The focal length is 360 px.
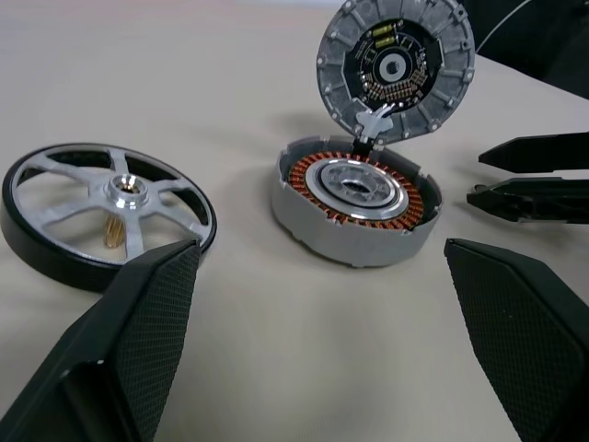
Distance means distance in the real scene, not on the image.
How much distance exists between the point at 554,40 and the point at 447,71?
3.166ft

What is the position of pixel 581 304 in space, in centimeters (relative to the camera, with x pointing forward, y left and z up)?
(6.4, -5.1, -1.4)

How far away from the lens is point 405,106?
222 millimetres

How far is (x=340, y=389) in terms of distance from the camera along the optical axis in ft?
0.431

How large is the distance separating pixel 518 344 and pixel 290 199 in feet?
0.400

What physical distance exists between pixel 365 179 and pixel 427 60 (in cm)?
8.0

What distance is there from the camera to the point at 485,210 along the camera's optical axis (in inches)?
9.65

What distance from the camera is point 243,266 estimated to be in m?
0.170

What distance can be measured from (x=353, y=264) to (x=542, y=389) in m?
0.117

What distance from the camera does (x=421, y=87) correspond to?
0.217m

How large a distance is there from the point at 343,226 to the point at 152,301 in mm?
107

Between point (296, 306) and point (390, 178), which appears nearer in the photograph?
point (296, 306)

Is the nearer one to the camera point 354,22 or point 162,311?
point 162,311

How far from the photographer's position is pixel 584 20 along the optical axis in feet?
2.769

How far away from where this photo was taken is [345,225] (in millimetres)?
164

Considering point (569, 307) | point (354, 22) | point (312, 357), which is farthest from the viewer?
point (354, 22)

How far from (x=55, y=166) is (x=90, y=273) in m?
0.056

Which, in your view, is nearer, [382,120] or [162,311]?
[162,311]

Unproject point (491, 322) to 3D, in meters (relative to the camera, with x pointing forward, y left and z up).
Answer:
(0.080, -0.044, -0.022)

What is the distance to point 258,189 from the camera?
0.222 metres

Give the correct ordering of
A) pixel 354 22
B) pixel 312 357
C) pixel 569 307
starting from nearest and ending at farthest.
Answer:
pixel 569 307
pixel 312 357
pixel 354 22

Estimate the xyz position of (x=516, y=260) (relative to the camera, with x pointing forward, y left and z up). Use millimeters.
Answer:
(76, -47, -7)

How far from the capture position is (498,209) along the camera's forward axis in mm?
239
